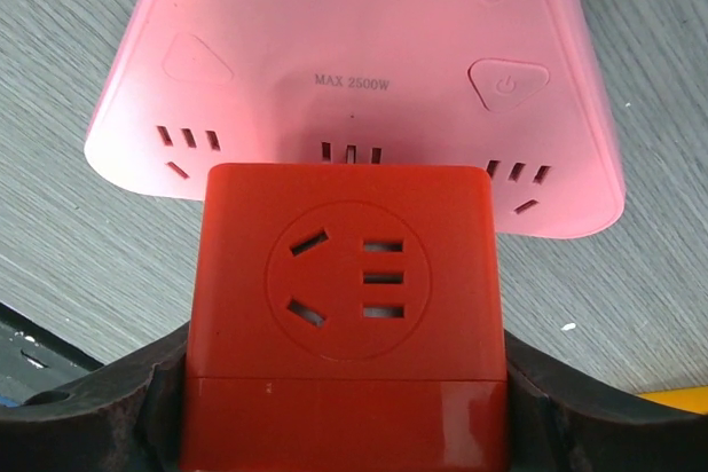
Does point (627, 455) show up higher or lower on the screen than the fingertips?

lower

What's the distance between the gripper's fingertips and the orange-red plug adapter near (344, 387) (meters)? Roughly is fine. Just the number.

0.06

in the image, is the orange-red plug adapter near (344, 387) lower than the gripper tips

yes

